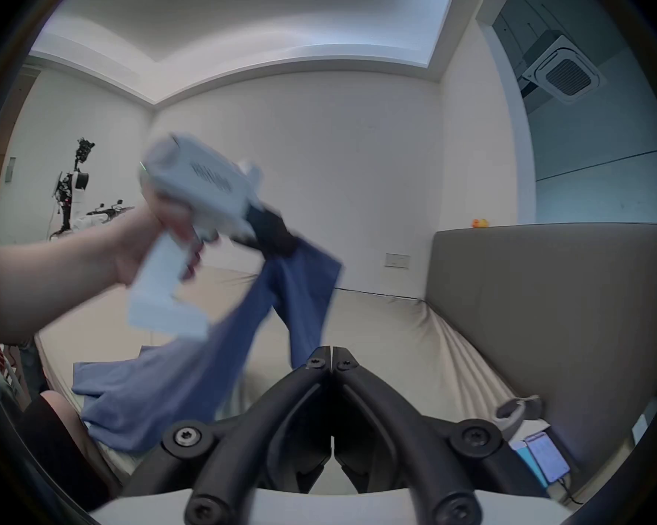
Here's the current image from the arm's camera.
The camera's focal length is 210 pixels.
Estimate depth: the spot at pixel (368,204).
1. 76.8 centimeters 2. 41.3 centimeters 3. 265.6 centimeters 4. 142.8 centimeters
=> 4.
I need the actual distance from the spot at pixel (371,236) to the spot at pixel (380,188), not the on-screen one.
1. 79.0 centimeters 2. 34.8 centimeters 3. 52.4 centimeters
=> 2.
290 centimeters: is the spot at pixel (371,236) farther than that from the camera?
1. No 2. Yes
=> 1.
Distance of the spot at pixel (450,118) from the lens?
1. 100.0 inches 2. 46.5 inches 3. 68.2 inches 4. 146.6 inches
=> 2.
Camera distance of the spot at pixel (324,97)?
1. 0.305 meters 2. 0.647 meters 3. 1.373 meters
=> 3.
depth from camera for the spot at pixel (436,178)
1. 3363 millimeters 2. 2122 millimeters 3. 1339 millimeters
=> 3.
